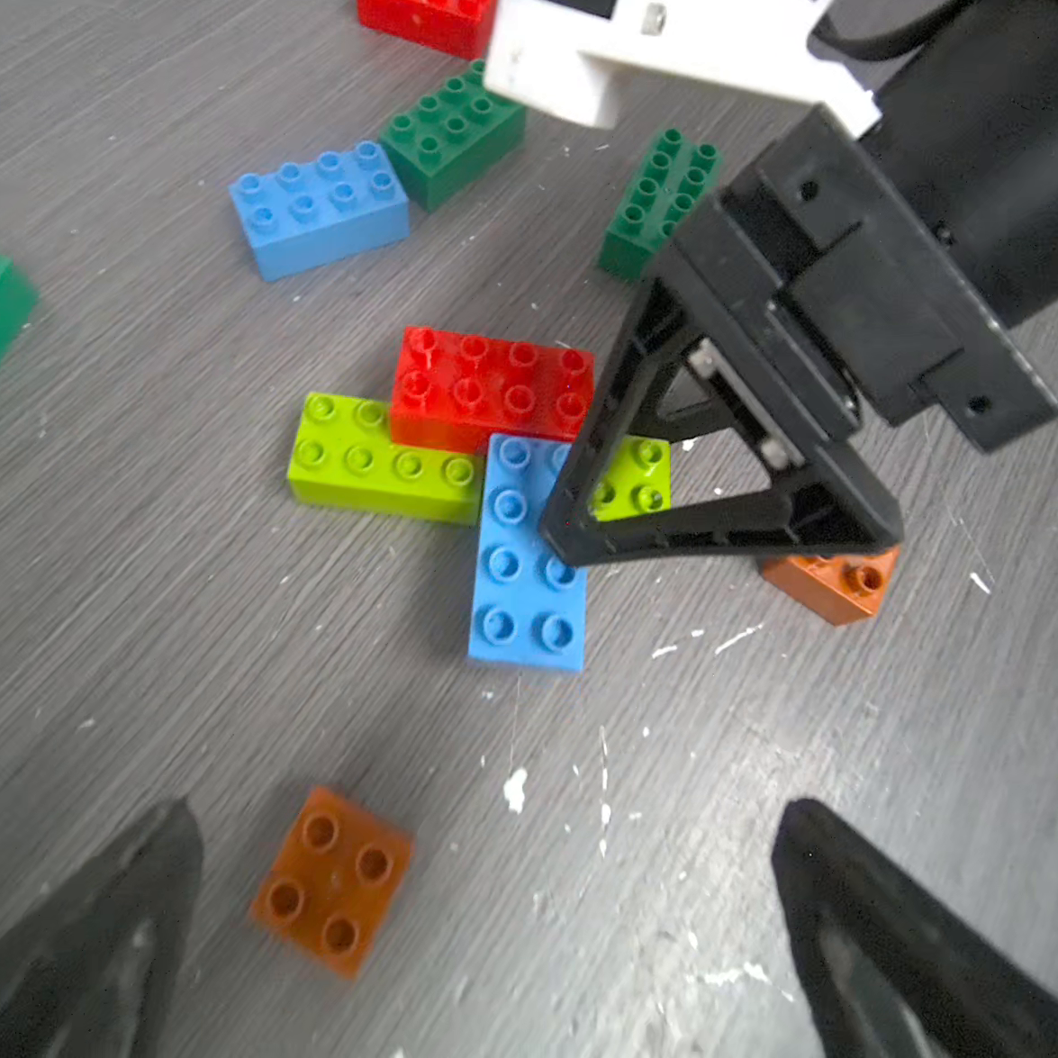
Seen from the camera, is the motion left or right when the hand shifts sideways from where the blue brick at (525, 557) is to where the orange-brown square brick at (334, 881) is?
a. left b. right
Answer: a
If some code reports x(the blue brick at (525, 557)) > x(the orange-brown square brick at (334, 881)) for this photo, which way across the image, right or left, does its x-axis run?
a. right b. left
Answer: a
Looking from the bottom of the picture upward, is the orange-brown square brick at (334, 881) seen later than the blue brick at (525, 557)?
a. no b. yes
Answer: a
